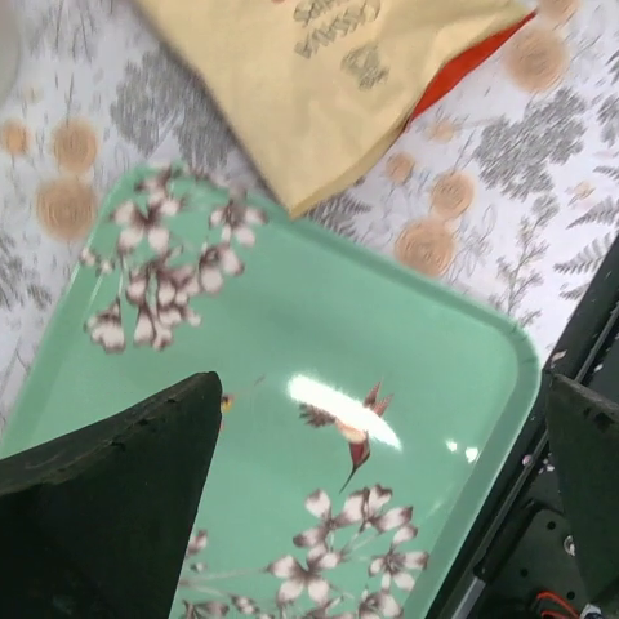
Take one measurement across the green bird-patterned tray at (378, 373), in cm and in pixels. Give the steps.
Actual size ≈ 31.0 cm
Opposite edges: (50, 325), (469, 530)
Size in the image = √((469 − 50)² + (530 − 325)²) = 466 px
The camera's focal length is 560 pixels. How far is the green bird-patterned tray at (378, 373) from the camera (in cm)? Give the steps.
Depth = focal length × actual size / size in the image = 560 × 31.0 / 466 = 37.3 cm
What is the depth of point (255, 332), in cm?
37.1
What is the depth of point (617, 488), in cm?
10.0
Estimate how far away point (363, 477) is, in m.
0.385
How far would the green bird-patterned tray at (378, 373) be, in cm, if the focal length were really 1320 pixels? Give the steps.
Depth = focal length × actual size / size in the image = 1320 × 31.0 / 466 = 87.8 cm
